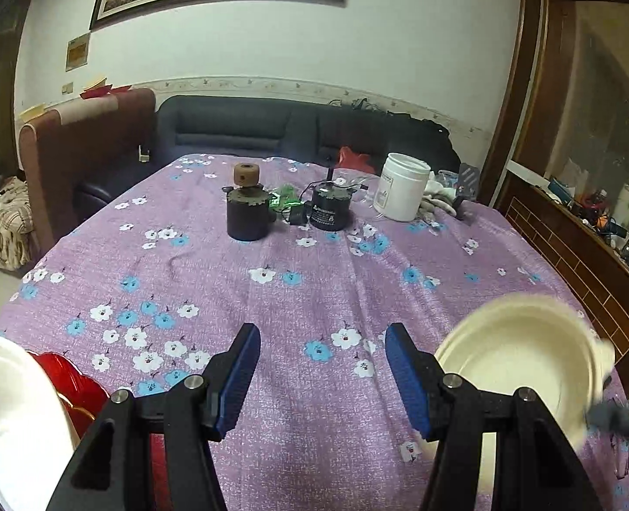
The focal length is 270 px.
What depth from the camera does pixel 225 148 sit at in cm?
131.6

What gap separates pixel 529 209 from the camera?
3.212ft

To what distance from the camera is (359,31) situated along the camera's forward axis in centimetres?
118.6

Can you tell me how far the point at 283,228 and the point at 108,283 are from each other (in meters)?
0.249

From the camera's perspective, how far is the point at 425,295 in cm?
29.4

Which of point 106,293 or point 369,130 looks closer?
point 106,293

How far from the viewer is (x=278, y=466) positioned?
14.0cm

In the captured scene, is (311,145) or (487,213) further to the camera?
(311,145)

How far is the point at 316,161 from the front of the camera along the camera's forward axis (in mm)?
1352

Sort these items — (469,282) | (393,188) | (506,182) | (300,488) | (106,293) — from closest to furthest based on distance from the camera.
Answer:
(300,488) → (106,293) → (469,282) → (393,188) → (506,182)

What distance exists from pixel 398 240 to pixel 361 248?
81mm

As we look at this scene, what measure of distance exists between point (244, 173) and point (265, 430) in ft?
0.931

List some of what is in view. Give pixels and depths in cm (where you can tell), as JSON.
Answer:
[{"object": "red plate", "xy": [68, 372]}, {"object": "white jar", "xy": [401, 192], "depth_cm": 44.0}, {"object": "cream bowl", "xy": [512, 356]}, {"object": "flowered purple table", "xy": [307, 295], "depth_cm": 28.2}]

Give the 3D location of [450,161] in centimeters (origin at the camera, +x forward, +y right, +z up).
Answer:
(139.1, 80.8, 56.9)

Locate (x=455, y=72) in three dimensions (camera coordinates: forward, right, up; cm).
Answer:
(127.4, 91.1, 121.0)

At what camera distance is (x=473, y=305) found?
0.308 m

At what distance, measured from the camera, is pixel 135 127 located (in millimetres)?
1253

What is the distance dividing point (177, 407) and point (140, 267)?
265 millimetres
